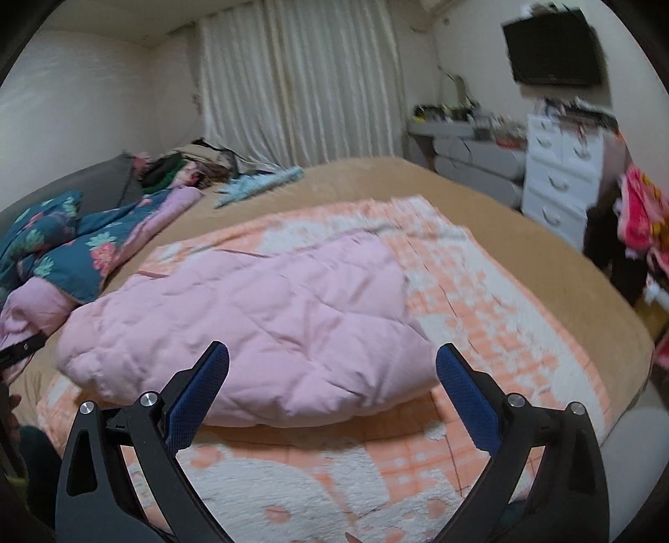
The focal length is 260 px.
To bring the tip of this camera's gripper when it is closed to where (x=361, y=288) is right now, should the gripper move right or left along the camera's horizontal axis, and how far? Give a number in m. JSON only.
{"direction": "right", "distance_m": 0.030}

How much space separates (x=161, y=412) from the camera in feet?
0.201

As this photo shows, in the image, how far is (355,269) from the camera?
1.042 feet

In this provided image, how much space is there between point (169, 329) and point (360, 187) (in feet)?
3.001

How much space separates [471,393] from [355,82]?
3.046 metres

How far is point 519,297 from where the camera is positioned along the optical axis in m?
0.336

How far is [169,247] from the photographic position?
0.810 m

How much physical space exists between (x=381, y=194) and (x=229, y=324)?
2.486 ft

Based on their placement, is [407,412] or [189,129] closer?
[407,412]

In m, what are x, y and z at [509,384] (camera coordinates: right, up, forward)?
(0.208, -0.130, 0.227)

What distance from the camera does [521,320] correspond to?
299mm

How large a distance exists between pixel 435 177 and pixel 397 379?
41.50 inches

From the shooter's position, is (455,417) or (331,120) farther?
(331,120)

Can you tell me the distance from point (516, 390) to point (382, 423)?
0.162 meters

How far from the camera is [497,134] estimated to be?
4.877ft

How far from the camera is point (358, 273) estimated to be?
1.009 feet

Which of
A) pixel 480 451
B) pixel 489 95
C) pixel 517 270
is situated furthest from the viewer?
pixel 489 95

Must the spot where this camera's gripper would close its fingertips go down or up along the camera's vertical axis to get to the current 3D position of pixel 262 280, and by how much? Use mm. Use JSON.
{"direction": "up", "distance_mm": 29}

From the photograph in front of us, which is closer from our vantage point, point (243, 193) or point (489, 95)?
point (243, 193)

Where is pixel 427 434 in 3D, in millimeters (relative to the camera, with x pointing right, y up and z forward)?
(94, -158, 205)

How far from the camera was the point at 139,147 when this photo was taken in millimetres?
1922

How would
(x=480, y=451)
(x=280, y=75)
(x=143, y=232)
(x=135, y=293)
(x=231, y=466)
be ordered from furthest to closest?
(x=280, y=75)
(x=143, y=232)
(x=135, y=293)
(x=231, y=466)
(x=480, y=451)

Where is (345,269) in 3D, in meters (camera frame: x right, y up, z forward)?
(0.017, 0.006, 0.324)

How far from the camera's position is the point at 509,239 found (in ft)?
1.600

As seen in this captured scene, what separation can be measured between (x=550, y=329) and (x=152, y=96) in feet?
12.612

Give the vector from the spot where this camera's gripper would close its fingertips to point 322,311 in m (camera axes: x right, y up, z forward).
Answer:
(-0.012, -0.004, 0.147)

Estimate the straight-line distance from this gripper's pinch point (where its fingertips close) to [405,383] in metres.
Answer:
0.097
